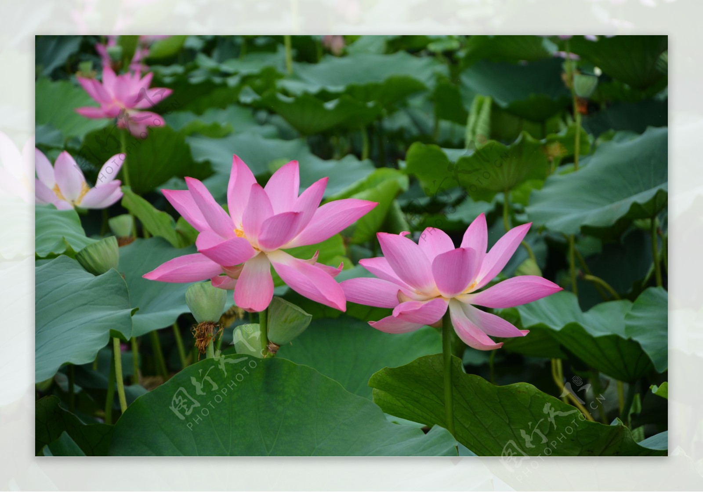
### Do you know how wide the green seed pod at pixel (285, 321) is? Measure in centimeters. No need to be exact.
About 4 centimeters.

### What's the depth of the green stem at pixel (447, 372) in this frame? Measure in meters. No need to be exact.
About 0.92 meters.

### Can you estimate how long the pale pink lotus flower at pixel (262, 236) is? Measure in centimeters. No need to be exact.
About 22 centimeters.

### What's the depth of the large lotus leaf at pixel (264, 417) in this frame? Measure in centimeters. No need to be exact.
About 99 centimeters.

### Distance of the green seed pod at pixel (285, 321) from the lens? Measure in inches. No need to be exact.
About 34 inches.

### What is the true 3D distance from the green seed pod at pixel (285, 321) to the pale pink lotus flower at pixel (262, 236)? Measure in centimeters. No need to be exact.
About 8 centimeters.

